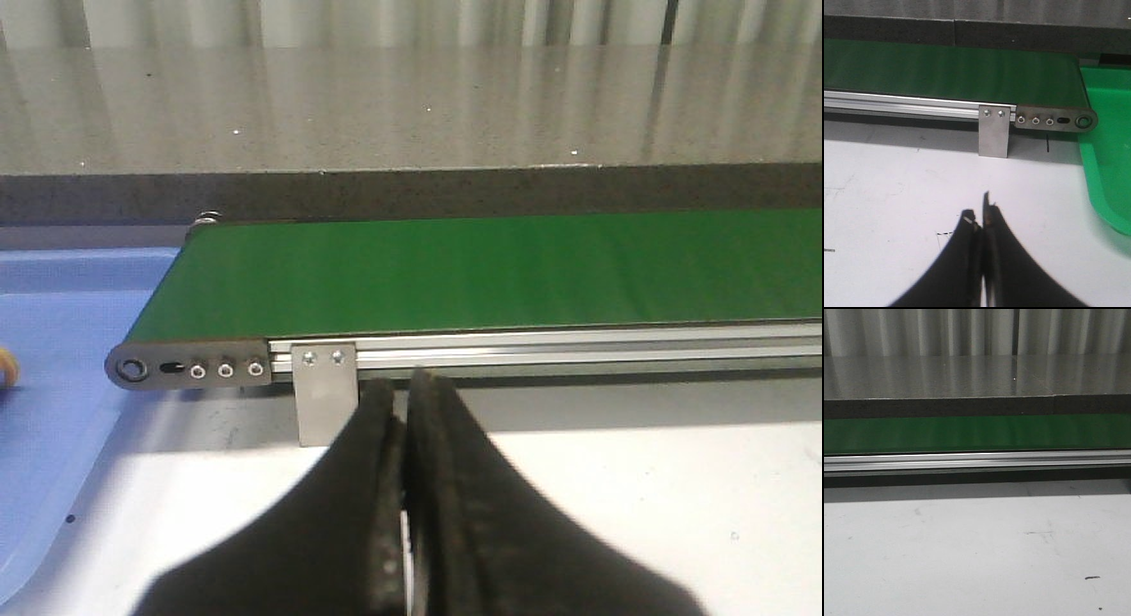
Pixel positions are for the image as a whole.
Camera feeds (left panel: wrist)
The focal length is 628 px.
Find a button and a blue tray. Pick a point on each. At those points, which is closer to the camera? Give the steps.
Button: at (6, 368), depth ≈ 38.6 cm
Blue tray: at (63, 335), depth ≈ 45.5 cm
Compare the depths: 38.6 < 45.5
Closer: button
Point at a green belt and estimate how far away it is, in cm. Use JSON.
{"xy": [515, 264], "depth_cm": 39.6}
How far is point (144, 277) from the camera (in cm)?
51.2
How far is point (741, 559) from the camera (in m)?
0.292
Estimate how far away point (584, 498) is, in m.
0.324
